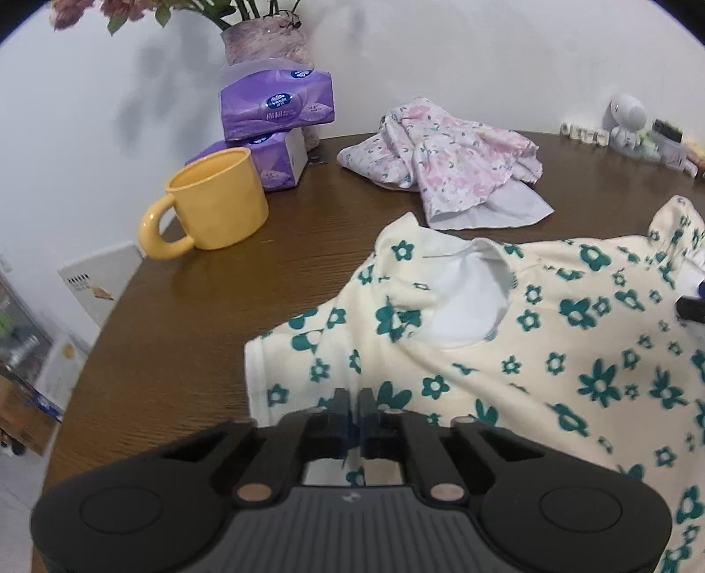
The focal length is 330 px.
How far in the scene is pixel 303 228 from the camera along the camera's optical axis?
1.024 feet

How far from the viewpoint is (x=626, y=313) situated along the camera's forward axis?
0.573ft

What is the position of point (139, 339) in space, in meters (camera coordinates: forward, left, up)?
(0.242, 0.185, -0.017)

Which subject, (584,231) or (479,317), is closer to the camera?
(479,317)

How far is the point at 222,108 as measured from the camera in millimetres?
291

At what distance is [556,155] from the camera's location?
0.404 metres

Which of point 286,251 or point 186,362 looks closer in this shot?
point 186,362

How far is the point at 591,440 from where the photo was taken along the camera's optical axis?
5.12 inches

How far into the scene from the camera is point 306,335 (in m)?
0.202

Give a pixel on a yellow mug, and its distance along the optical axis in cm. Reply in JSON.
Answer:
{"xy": [212, 207], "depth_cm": 28.1}

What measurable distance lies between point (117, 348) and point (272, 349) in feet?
0.542

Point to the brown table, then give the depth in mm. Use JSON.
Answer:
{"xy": [198, 309], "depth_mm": 254}

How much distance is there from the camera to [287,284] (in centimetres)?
25.7

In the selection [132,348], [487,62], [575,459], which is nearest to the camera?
[575,459]

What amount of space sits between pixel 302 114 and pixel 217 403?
0.327m

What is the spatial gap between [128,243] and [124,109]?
14.53 inches

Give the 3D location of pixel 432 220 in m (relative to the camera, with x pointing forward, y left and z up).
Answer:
(0.273, -0.071, 0.086)

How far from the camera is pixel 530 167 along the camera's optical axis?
32.2cm

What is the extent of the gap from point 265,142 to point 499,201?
0.264 meters

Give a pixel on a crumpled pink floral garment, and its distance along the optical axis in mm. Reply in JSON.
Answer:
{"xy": [445, 163], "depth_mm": 297}
